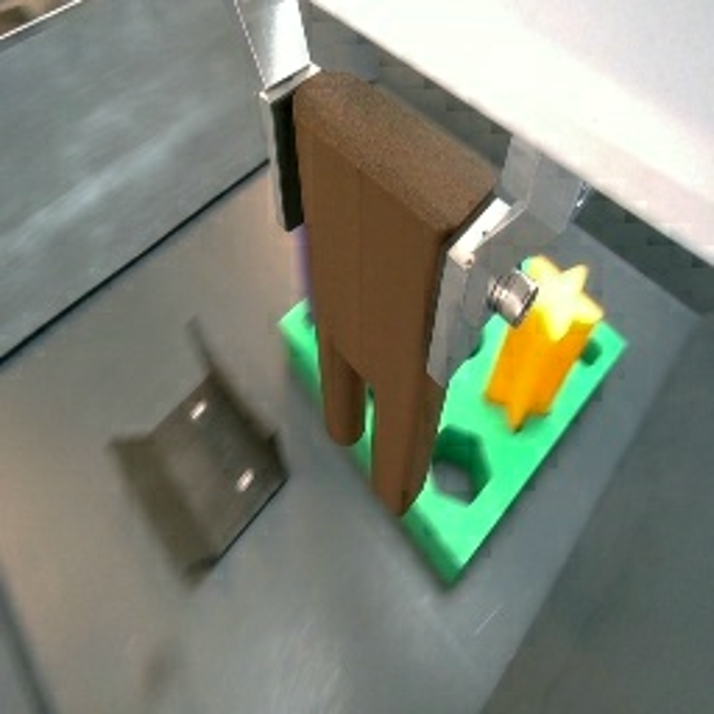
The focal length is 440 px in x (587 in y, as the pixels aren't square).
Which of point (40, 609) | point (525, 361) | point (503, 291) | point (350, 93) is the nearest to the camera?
point (503, 291)

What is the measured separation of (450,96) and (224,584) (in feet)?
1.740

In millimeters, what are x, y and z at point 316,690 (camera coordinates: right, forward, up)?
(-25, 331, -192)

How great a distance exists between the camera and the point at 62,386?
0.448 meters

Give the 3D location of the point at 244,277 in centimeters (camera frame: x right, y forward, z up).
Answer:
(-12.2, 50.7, 6.9)

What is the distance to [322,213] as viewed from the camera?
0.141 meters

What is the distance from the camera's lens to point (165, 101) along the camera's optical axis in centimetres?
53.0

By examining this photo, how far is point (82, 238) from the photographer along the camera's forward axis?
491mm

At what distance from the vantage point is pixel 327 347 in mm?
187

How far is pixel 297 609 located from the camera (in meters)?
0.355

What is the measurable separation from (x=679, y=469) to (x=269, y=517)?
346 millimetres

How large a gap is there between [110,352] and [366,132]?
433 mm

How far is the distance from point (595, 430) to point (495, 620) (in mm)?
174

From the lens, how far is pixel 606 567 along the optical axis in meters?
0.336

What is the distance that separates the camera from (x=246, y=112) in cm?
57.7

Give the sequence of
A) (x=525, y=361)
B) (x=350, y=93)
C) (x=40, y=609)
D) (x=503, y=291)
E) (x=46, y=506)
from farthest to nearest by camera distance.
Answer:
(x=46, y=506) > (x=40, y=609) > (x=525, y=361) > (x=350, y=93) > (x=503, y=291)

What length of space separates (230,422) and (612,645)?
335 millimetres

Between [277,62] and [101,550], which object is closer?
[277,62]

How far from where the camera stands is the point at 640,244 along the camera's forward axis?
19.12 inches

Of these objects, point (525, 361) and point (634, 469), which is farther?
point (634, 469)

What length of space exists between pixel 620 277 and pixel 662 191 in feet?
1.690

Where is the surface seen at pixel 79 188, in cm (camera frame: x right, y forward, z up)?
(-30.6, 48.9, 14.4)

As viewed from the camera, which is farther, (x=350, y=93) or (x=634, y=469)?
(x=634, y=469)
